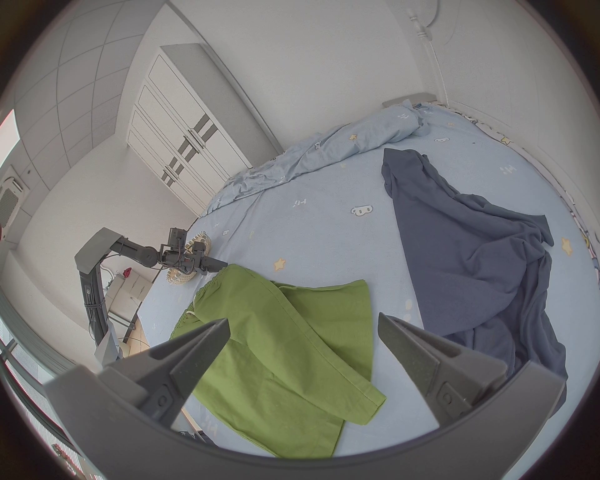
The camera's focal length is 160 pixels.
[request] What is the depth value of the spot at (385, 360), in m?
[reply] 0.165 m.
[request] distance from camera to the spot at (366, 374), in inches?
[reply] 6.3 in.
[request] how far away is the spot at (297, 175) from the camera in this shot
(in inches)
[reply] 27.6 in.
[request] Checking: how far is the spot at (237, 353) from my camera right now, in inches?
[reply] 10.1 in.
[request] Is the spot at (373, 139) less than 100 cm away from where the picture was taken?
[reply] Yes.
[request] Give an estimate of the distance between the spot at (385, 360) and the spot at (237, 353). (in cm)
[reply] 25.3 cm.
